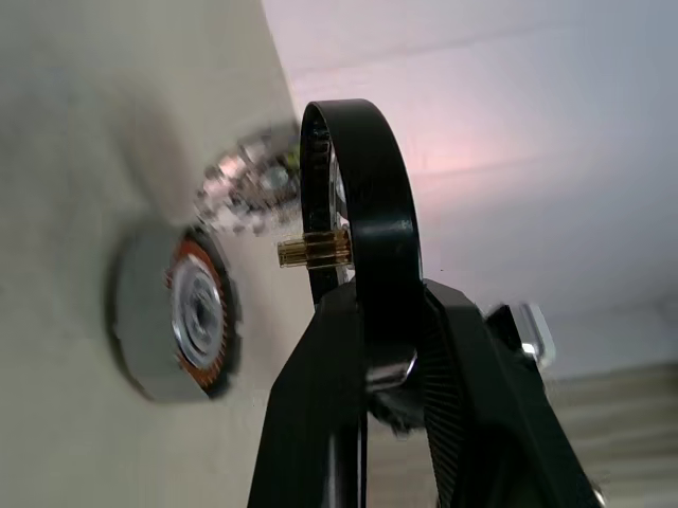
- is the camera less than 0.2 m away from the small brass pinion at (315, 250)
- Yes.
- How much distance lies between the point at (177, 341) and the small brass pinion at (315, 250), point to point? A rough figure will do.
- 0.10 m.
- Between the point at (467, 85) and the point at (273, 78), which is nearer the lens?
- The point at (273, 78).
- How much more remote from the camera is the point at (201, 369) than the point at (355, 329)? A rough figure will do.
- 0.14 m.
- What's the z-distance of the point at (277, 166) from the camera? A rough figure will do.
- 0.20 m.
